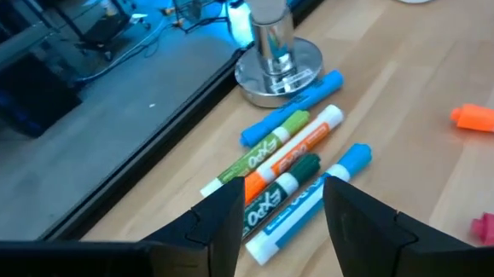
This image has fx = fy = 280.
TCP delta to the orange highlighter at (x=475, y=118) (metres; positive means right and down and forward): (+0.151, -0.002, +0.103)
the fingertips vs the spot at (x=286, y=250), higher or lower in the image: higher
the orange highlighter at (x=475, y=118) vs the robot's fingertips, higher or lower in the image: higher
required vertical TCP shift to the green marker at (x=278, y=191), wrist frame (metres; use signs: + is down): +0.053
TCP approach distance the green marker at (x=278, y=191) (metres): 0.090
